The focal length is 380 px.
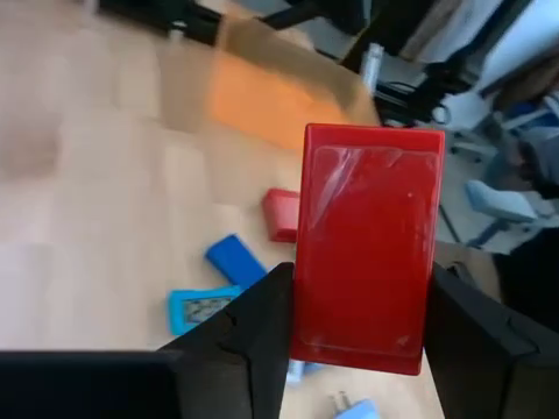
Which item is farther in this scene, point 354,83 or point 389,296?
point 354,83

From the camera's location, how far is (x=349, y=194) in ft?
0.302

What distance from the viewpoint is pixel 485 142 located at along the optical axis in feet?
10.964

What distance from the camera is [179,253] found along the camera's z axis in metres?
0.358

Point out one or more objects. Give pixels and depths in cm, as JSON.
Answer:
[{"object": "red block", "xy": [367, 247], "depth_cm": 9.2}]

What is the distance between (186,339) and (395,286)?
0.051 meters

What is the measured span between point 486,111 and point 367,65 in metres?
3.016

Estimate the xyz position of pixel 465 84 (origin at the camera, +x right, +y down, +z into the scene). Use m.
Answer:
(0.394, -0.265, 0.761)

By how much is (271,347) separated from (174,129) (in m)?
0.411

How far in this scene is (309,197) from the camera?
0.312 ft

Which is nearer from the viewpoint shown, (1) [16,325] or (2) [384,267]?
(2) [384,267]

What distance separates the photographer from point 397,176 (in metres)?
0.089

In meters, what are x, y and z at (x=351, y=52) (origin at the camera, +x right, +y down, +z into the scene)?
(0.131, -0.283, 0.672)

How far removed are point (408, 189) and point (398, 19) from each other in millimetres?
641

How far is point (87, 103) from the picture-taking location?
0.413 meters

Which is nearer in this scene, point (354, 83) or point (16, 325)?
point (16, 325)

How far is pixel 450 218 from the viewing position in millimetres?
2393

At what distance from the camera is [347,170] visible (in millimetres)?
92
